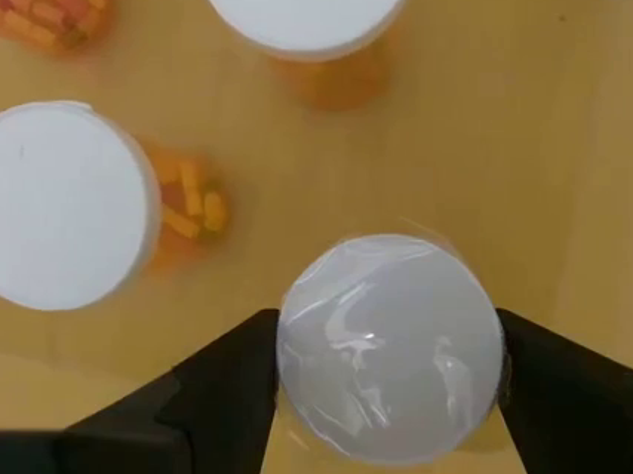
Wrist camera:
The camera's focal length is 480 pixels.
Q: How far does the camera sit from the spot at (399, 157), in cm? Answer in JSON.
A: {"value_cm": 16.1}
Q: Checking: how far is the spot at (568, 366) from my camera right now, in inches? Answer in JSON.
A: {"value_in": 2.9}
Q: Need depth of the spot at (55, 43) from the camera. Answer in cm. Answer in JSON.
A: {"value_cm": 16.5}
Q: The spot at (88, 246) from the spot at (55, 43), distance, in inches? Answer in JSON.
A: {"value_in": 3.9}
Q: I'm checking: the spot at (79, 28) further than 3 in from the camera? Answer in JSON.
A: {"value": true}
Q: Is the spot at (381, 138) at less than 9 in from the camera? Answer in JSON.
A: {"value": true}
